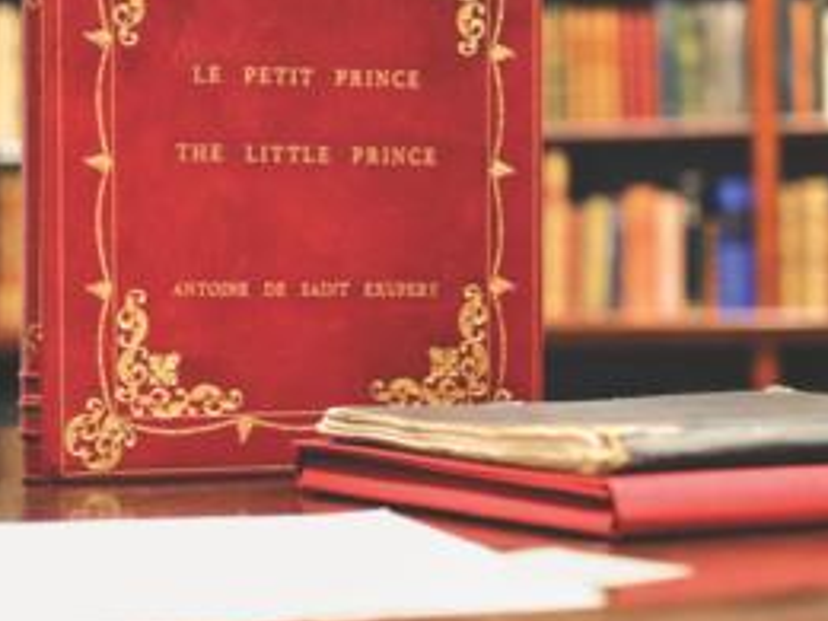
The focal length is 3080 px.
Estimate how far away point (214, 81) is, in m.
2.502
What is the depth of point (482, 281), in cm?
254.9
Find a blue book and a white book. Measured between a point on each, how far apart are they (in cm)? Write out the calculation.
Blue book: pixel (734, 243), depth ~ 481.0 cm
White book: pixel (4, 81), depth ~ 499.6 cm
Difference across the image ~ 119.1 cm
Depth difference = 499.6 - 481.0 = 18.6 cm
Total distance = sqrt(difference across the image**2 + depth difference**2) = sqrt(119.1**2 + 18.6**2) = 120.5 cm
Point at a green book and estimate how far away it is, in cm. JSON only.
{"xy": [689, 58], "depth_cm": 484.9}
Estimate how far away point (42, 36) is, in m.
2.471
